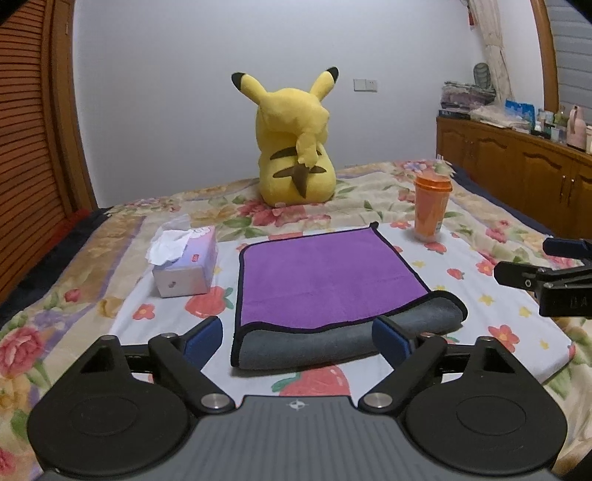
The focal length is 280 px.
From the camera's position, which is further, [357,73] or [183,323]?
[357,73]

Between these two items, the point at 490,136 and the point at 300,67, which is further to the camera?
the point at 300,67

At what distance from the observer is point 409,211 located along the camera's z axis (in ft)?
2.412

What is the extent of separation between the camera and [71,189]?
67.7 cm

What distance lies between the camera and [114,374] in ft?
0.201

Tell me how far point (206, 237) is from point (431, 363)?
0.474 metres

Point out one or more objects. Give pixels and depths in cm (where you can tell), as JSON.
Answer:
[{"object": "towel", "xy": [326, 277], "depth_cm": 45.3}, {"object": "slatted wooden wardrobe", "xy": [30, 148]}, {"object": "orange lidded cup", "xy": [431, 207], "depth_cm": 50.4}, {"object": "wooden cabinet", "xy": [518, 174], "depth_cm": 109.6}, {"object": "yellow Pikachu plush", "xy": [296, 148], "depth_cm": 71.8}, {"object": "tissue box", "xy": [185, 264], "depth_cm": 41.2}]

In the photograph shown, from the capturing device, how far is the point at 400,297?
394 mm

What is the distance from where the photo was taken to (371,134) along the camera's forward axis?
1.743 metres

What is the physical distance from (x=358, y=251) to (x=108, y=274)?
545 mm

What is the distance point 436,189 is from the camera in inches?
18.78

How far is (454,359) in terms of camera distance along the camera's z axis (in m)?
0.085

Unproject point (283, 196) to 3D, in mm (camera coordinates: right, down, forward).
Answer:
(-43, -171, 779)

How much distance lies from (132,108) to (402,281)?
6.055ft

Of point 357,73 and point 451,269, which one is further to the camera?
point 357,73

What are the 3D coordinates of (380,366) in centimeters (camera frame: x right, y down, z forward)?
(9.5, 12.8, 29.3)

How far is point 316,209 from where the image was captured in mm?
756

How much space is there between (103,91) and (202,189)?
4.119ft
